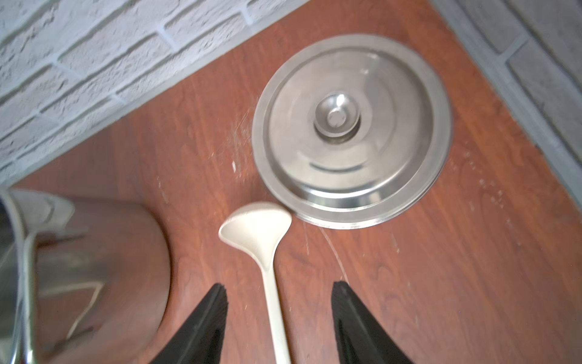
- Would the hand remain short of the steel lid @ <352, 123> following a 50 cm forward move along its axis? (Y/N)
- N.
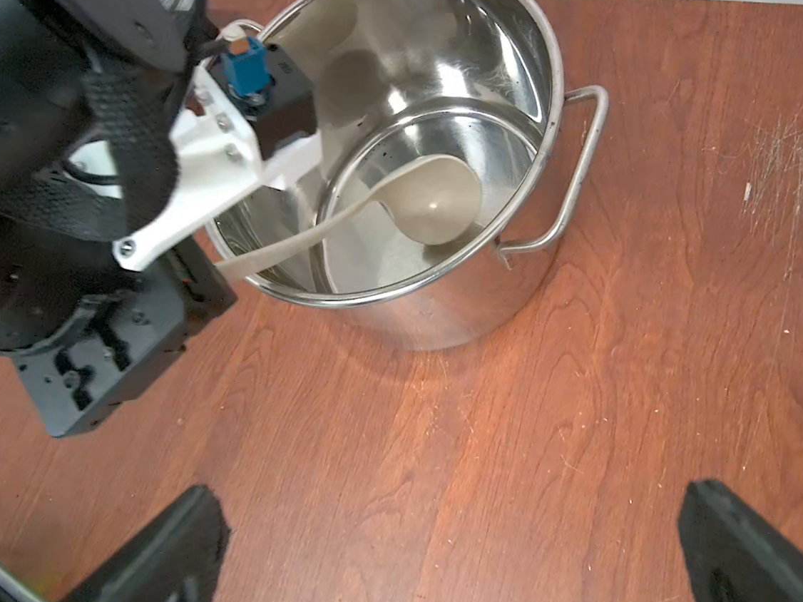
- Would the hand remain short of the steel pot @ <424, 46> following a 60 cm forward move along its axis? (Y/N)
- N.
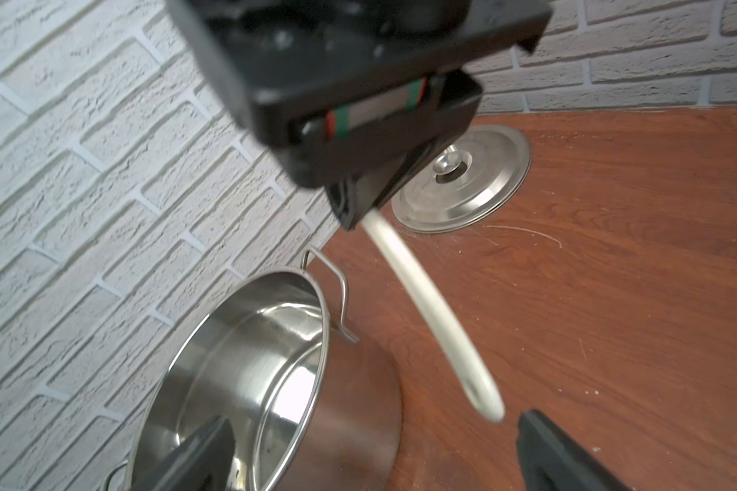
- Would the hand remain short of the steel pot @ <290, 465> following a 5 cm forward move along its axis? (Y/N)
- Y.
